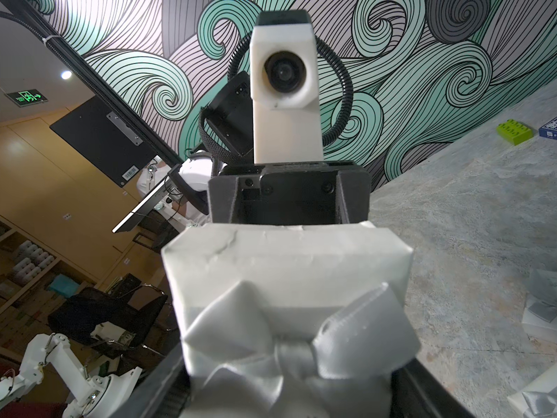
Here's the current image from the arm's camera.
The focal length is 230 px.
(1) The point at x=546, y=196 is how far from the camera (metres)? Roughly is fine. Number only.
Solution: 0.39
(2) The point at x=414, y=147 is how far from the camera (metres)? Roughly is fine. Number only.
Solution: 0.68
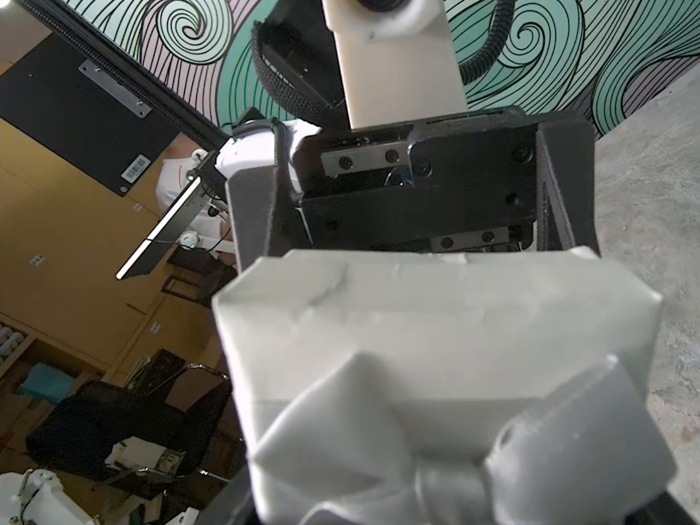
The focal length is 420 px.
(3) The point at x=507, y=408 is how far from the camera (metres)? Roughly is fine. Number only.
Solution: 0.07
(4) The point at x=346, y=271 is how far from the camera (metres)? Roughly is fine. Number only.
Solution: 0.08
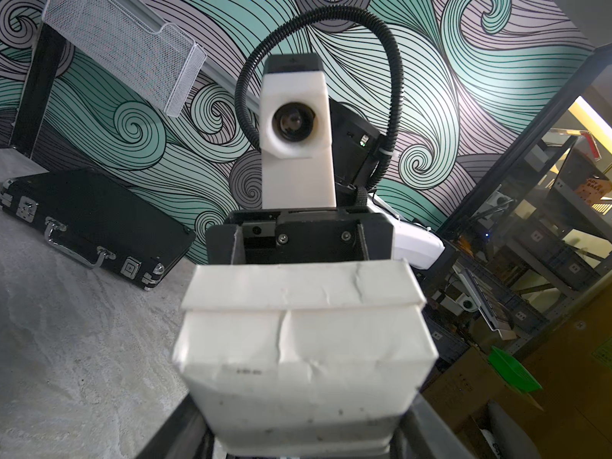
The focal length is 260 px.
(5) The point at x=173, y=180 is how far from the camera (metres)? Roughly is fine. Number only.
Solution: 0.67
(6) The point at x=90, y=93 is how far from the camera (metres)? Roughly is fine. Number only.
Solution: 0.61
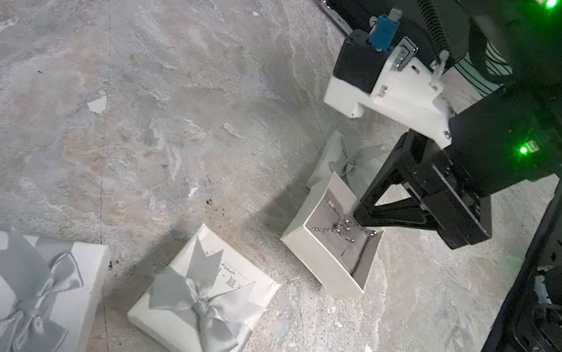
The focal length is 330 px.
(7) The point at x=170, y=314 is how far from the camera (metres)? Roughly is fine. Number only.
Solution: 0.20
(8) The point at x=482, y=6 is how far from the camera (metres)? Roughly is fine. Number only.
Solution: 0.16
